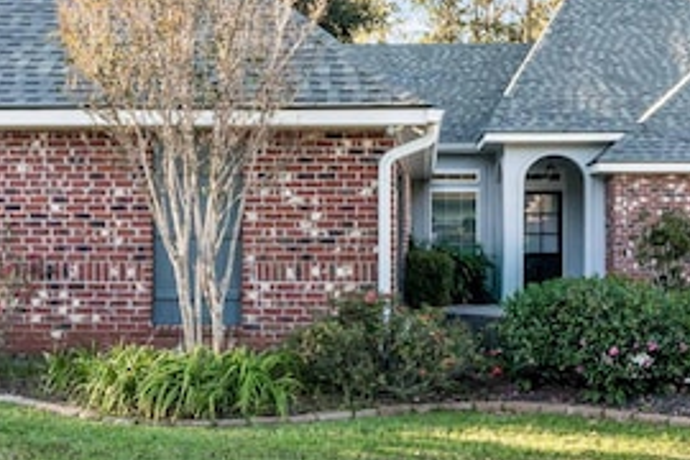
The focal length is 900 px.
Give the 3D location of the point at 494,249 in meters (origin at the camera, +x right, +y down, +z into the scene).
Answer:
(2.97, 0.38, 17.75)

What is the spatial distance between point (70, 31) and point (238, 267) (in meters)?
2.97

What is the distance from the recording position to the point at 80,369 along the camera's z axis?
8.09m

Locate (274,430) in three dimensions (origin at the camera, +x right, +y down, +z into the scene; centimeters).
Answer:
(-51, 148, 673)

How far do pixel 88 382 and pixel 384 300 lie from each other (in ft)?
8.73

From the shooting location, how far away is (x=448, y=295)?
15214 millimetres

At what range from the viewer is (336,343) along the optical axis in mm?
7737

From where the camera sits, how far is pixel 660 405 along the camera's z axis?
23.8 feet

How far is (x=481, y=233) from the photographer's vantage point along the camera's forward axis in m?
18.0

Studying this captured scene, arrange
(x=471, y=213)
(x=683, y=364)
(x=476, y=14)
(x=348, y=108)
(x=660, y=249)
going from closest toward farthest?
(x=683, y=364) → (x=348, y=108) → (x=660, y=249) → (x=471, y=213) → (x=476, y=14)

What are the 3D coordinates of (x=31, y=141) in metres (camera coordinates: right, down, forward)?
(-3.32, -0.94, 9.72)

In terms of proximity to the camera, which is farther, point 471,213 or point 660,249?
point 471,213

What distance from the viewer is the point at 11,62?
10167 mm

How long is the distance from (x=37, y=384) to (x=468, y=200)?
36.9 feet

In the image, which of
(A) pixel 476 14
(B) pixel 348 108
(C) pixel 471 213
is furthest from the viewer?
(A) pixel 476 14

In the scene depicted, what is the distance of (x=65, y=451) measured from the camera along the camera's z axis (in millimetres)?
6022

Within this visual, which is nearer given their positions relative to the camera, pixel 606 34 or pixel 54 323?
pixel 54 323

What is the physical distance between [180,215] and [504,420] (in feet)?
11.2

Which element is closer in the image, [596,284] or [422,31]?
[596,284]

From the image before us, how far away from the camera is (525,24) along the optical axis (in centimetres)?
2959

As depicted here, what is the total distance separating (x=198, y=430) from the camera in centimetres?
676

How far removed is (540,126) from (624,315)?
911cm

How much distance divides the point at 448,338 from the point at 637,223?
857 centimetres
